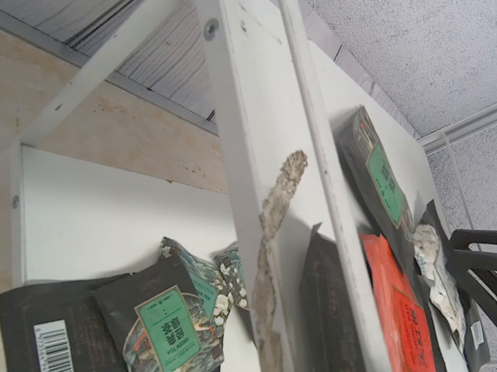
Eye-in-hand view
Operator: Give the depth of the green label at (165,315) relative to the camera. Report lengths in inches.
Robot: roughly 10.2 inches
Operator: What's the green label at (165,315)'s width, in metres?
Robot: roughly 0.031 metres
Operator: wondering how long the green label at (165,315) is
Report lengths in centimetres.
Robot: roughly 4.8 centimetres
